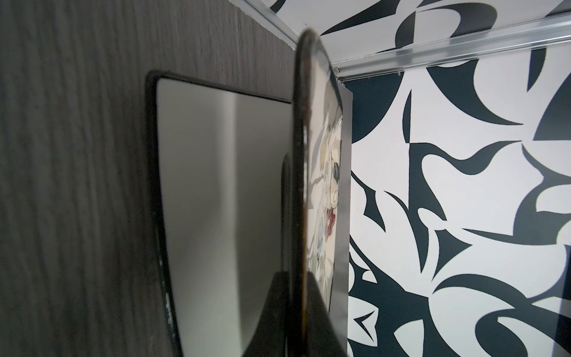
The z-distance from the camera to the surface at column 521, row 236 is 37 centimetres.
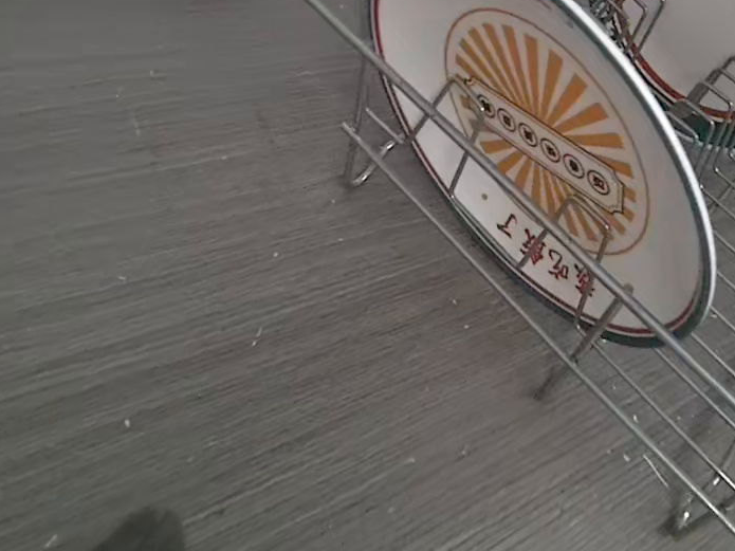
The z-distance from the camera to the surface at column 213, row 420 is 32 centimetres.
